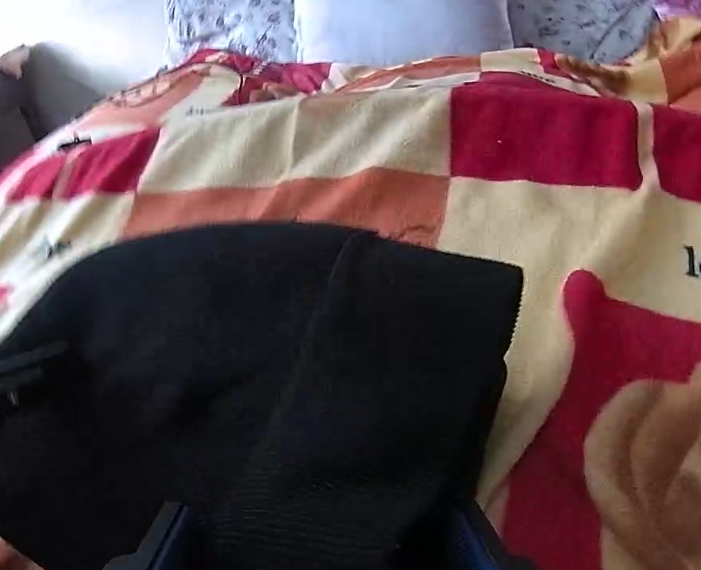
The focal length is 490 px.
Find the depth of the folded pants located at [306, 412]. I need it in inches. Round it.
approximately 5 in

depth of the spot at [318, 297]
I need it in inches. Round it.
approximately 6 in

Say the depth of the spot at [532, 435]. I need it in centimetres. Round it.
approximately 15 cm

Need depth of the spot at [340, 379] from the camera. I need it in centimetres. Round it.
approximately 13 cm

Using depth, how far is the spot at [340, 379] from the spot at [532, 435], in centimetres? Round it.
approximately 7 cm

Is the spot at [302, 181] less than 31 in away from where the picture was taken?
yes

